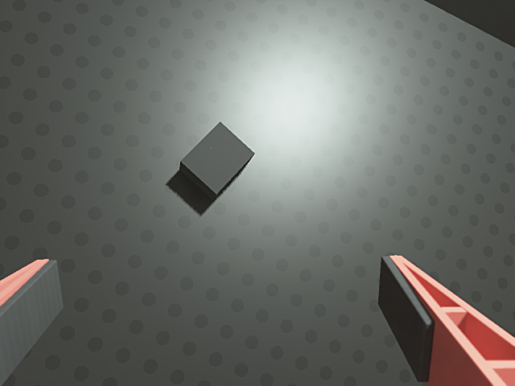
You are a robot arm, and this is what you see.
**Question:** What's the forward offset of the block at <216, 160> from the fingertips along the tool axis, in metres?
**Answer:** about 0.170m

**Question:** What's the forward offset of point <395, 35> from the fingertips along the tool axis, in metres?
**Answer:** about 0.265m

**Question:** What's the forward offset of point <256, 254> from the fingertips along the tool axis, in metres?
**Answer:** about 0.167m

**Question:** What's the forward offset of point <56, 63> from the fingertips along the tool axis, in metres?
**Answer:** about 0.200m

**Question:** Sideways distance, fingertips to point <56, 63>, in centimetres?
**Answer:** left by 12.1cm

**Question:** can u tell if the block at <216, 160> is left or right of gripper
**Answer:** left

